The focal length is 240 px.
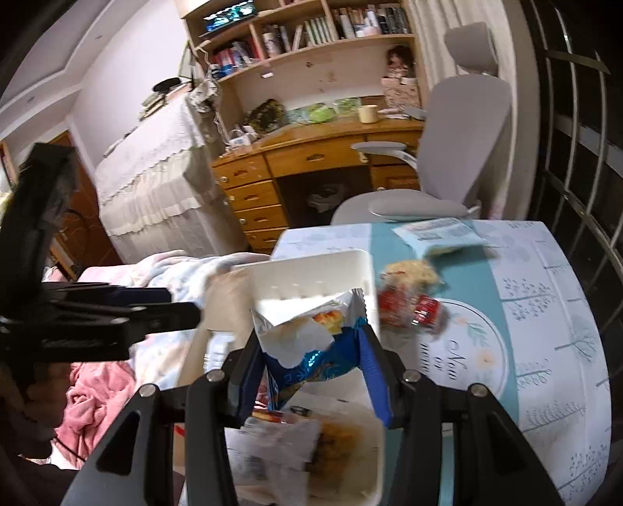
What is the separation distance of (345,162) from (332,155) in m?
0.07

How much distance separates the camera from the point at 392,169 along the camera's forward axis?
3.254ft

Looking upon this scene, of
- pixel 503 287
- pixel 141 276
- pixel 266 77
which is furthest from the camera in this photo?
pixel 266 77

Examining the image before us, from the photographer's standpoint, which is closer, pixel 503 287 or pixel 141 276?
pixel 503 287

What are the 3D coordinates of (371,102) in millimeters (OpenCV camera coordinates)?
(363, -1027, 1185)

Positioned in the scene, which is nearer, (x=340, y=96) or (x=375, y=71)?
(x=375, y=71)

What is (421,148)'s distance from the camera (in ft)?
2.55

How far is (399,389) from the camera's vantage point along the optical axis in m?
0.07

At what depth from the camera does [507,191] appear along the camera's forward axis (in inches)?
16.64

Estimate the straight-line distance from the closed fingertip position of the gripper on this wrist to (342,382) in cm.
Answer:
16.1

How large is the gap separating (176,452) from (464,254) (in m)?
0.55

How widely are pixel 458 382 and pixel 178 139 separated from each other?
1.60 meters

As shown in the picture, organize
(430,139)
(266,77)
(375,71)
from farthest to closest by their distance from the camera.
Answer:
(266,77) > (375,71) > (430,139)

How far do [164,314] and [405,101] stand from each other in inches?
57.01

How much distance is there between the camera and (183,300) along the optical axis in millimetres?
666

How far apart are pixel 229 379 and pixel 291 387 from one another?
0.126 ft

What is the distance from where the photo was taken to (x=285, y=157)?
1.07 meters

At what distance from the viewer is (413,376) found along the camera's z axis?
0.07m

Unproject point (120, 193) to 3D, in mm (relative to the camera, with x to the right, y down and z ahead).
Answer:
(-1582, -617, 1417)

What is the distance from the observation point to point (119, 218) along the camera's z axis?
1.52m

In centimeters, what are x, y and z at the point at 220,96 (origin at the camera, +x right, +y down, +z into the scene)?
(-53.7, -100.8, 105.6)

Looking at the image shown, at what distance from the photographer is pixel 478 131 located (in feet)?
1.39

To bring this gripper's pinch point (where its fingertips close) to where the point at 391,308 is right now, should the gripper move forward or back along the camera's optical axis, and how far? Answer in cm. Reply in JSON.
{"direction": "forward", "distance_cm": 18.0}

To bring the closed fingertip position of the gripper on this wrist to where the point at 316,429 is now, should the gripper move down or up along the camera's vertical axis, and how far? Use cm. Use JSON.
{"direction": "down", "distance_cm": 10.8}

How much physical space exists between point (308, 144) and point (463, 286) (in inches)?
36.73

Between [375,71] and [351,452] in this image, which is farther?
[375,71]

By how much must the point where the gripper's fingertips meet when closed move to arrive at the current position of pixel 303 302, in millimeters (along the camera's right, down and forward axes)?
(-16, 21, 272)
